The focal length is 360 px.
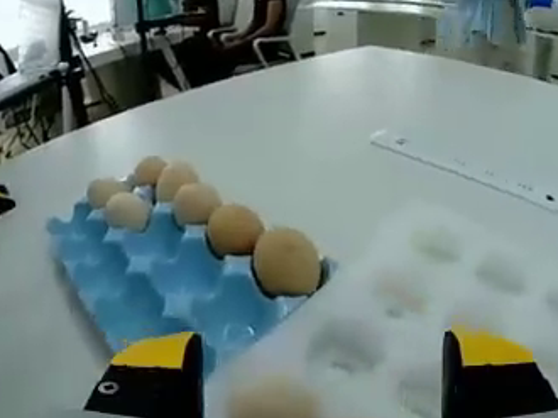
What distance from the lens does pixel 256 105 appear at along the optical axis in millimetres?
607

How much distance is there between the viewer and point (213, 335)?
0.642 ft

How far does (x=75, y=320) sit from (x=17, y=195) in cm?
29.5

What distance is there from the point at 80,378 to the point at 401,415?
7.95 inches

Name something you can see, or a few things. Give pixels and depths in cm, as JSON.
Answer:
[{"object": "white tray", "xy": [536, 291], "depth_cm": 18.3}, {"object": "blue egg tray", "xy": [151, 283], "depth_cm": 22.6}]

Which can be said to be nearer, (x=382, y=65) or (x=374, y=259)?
(x=374, y=259)

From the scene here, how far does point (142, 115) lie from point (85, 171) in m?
0.217

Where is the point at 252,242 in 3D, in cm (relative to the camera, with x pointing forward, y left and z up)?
(24.4, 1.8, -2.3)

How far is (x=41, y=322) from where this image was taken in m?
0.237

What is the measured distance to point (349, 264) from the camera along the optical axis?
9.02 inches

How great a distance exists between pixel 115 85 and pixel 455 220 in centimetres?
245.0

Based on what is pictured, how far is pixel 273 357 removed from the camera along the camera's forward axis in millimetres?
178

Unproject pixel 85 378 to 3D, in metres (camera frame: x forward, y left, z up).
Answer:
(0.199, 0.135, -0.118)

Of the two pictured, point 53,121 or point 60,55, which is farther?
point 53,121

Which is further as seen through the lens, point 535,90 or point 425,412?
point 535,90

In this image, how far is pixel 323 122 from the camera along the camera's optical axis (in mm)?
522

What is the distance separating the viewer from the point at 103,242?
0.258m

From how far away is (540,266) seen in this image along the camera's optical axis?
0.200 m
